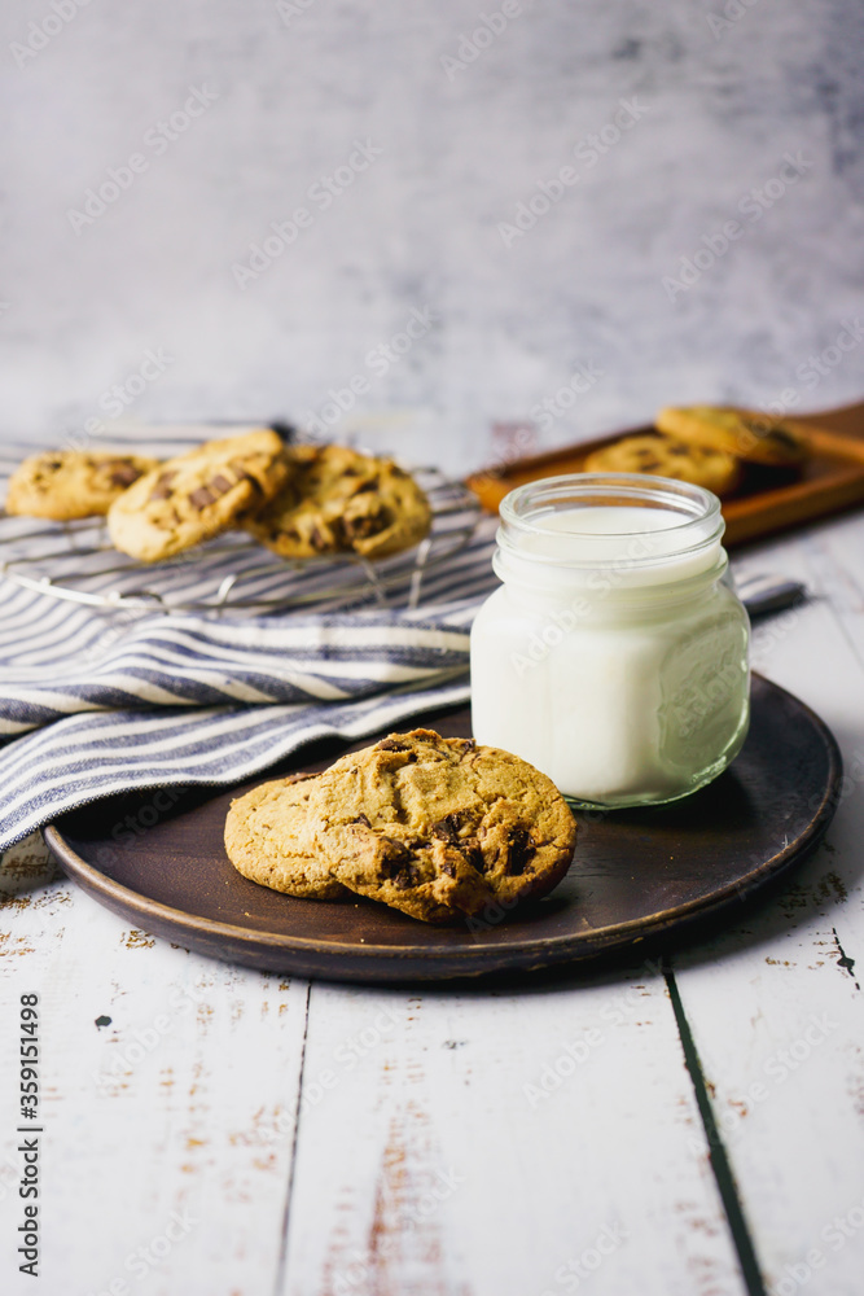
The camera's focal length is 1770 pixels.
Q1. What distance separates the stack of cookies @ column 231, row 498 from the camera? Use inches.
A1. That's 26.2 inches.

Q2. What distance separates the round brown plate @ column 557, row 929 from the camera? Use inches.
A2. That's 18.5 inches.

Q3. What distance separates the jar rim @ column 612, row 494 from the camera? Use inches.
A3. That's 22.3 inches.

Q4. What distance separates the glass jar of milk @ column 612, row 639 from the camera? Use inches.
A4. That's 20.1 inches.

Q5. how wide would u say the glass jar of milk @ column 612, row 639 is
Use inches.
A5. roughly 3.2 inches

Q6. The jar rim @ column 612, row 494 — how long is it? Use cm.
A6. Roughly 6.9 centimetres.

